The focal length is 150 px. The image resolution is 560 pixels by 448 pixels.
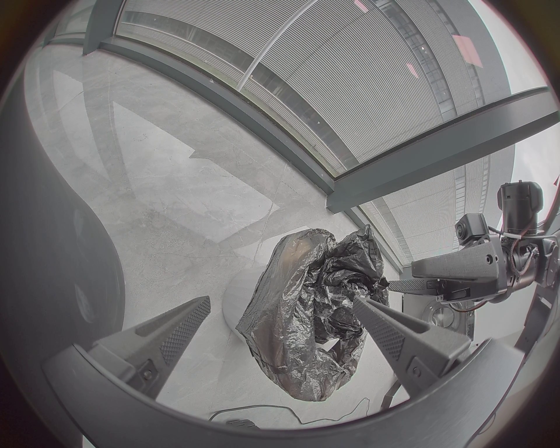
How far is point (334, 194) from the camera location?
24.95 inches

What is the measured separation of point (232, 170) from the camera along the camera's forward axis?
39.2 centimetres

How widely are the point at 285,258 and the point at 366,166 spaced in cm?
57.3

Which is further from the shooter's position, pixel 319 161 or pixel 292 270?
pixel 319 161

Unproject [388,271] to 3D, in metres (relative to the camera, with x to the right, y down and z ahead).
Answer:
(0.944, 0.408, 1.113)

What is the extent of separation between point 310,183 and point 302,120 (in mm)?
255

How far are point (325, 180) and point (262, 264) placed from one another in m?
0.45

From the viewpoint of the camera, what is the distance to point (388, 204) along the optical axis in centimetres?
76.8

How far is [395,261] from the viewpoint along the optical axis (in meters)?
1.20

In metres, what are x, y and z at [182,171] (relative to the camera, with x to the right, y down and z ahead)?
(-0.229, -0.126, 0.305)

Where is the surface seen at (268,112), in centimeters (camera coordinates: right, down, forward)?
(-4.3, -42.6, 48.9)

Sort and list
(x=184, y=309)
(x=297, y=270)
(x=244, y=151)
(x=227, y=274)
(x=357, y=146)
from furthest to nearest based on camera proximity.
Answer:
(x=357, y=146), (x=244, y=151), (x=227, y=274), (x=297, y=270), (x=184, y=309)

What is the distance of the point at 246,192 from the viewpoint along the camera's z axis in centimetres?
40.8

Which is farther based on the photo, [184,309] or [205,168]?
[205,168]

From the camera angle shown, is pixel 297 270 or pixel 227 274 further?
pixel 227 274

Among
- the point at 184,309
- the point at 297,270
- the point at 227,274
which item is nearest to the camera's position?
the point at 184,309

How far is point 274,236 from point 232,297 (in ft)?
0.67

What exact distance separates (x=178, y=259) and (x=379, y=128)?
732 mm

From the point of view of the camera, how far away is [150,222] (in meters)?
0.24

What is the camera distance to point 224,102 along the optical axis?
39.2 cm

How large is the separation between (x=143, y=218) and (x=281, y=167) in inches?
17.33

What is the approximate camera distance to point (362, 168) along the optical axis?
55.3cm

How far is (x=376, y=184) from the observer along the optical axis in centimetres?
48.0
